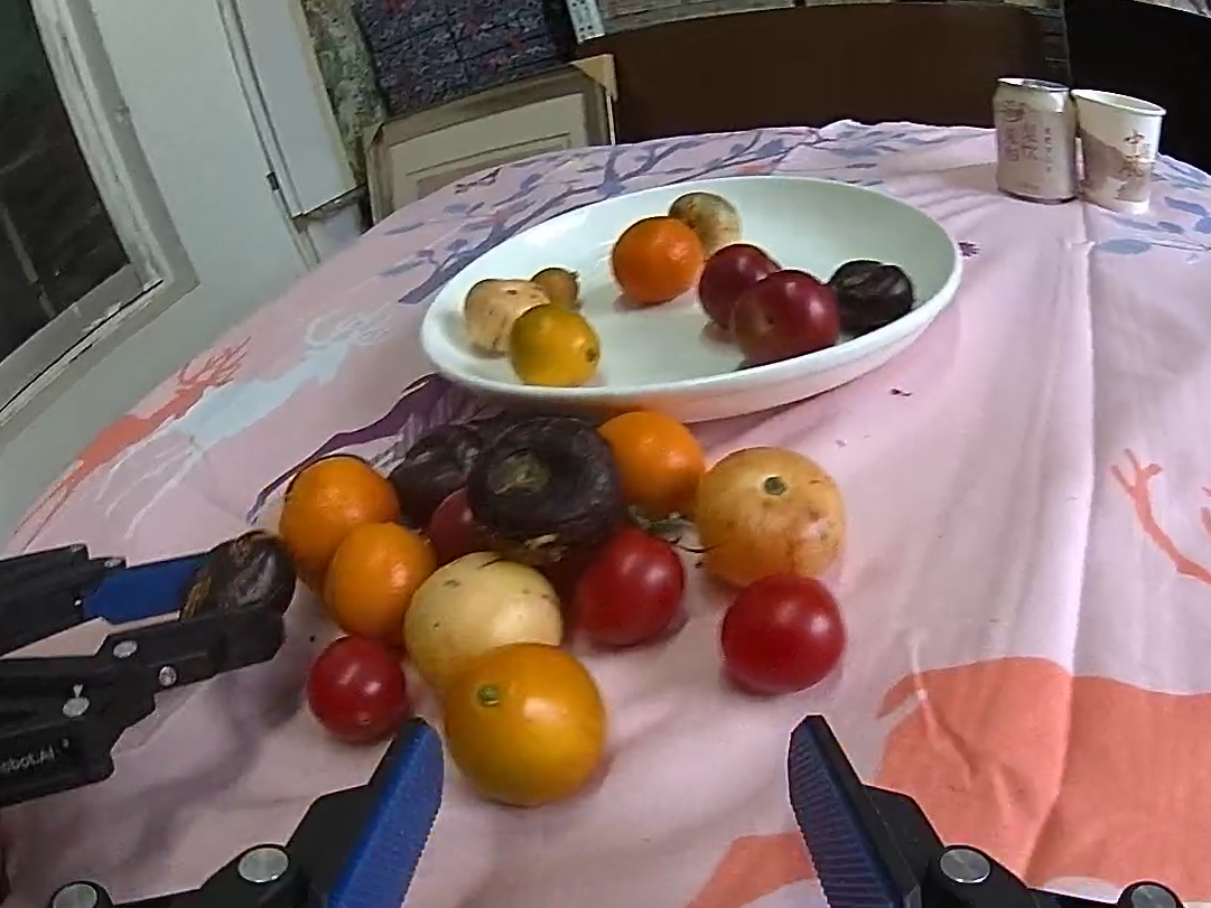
Seen from the camera, does reaching the orange fruit at (x=660, y=259) from its left put the hand between the paper cup at (x=1120, y=128) and the orange fruit at (x=660, y=259)?
No
Does the paper cup at (x=1120, y=128) come after or before the image centre in a left-to-right scan?
After
Which half of the photo, left or right, would you crop off to get rid of the part of the pink deer-print cloth at (x=1171, y=582)?
Right
For the red tomato at (x=784, y=623) and the orange fruit at (x=660, y=259) to be equally far from the camera by moving only the orange fruit at (x=660, y=259), should the orange fruit at (x=660, y=259) go away from the camera or toward the camera?
Toward the camera
Suppose someone stood far beyond both objects, looking straight back toward the camera. Which would be farther from them, the red tomato at (x=784, y=623) or the paper cup at (x=1120, y=128)?
The red tomato
If I add a logo on one half, which half makes it overlap the part of the pink deer-print cloth at (x=1171, y=582), right or left?
Right
